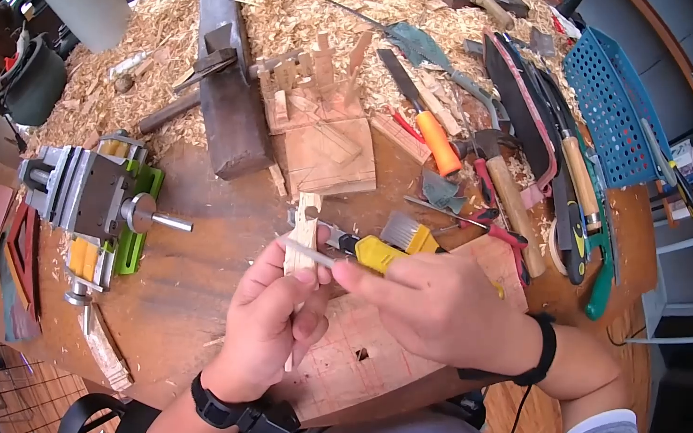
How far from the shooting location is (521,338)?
0.616 ft

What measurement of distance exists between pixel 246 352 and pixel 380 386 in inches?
6.08

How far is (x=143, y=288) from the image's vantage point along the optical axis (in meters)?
0.274

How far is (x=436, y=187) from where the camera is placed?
298 mm

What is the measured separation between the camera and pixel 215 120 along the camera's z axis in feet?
0.893

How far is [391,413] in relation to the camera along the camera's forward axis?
0.875 feet

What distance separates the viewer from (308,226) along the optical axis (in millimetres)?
216

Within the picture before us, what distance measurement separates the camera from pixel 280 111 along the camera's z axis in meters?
0.287

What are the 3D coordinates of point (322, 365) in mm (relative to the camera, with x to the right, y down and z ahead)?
(-23, 148, 261)

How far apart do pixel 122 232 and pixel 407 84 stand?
0.389 metres

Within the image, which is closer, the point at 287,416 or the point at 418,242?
the point at 287,416

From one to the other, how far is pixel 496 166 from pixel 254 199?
280mm

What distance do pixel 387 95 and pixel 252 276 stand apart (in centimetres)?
26.4

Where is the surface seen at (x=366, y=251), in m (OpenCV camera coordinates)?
(0.019, 0.034, 0.280)

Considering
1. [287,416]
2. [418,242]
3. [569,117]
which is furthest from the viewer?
[569,117]

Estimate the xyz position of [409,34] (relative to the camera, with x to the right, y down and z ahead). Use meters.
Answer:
(0.092, -0.262, 0.348)

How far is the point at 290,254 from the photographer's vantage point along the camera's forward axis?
8.46 inches

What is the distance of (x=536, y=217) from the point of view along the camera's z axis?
0.320 m

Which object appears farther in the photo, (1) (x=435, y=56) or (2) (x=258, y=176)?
(1) (x=435, y=56)

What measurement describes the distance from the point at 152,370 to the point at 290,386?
0.179m

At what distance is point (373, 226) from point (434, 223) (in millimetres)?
68

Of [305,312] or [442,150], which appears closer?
[305,312]

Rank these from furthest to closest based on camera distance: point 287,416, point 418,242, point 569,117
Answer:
point 569,117 > point 418,242 > point 287,416
